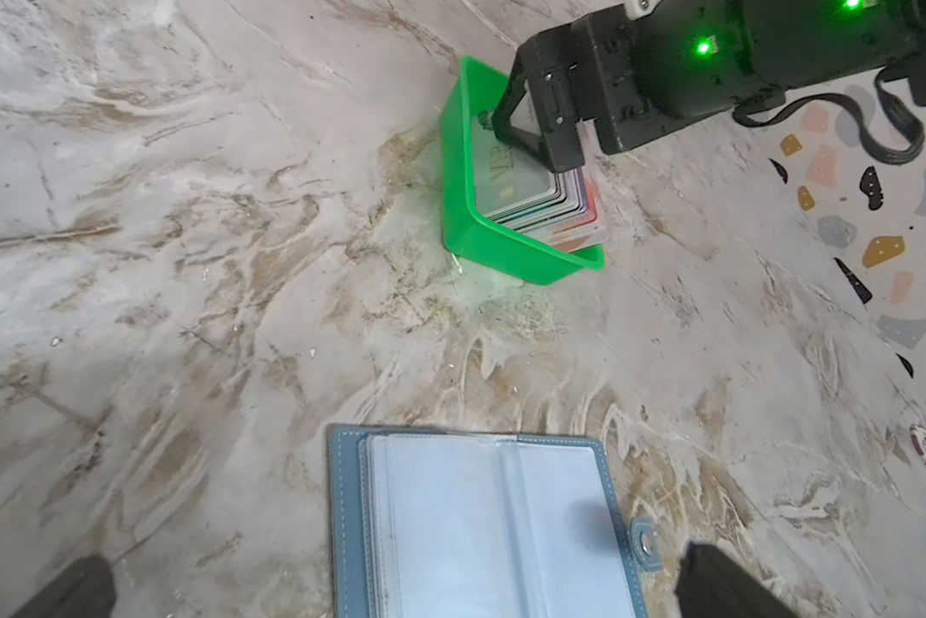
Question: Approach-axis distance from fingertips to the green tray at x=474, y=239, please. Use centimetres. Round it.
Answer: 23 centimetres

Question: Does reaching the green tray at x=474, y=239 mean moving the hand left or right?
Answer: right

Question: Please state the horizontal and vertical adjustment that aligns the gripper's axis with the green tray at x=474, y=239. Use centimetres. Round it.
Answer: right by 5 centimetres, then down by 5 centimetres

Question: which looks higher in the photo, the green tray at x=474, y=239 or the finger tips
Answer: the green tray at x=474, y=239

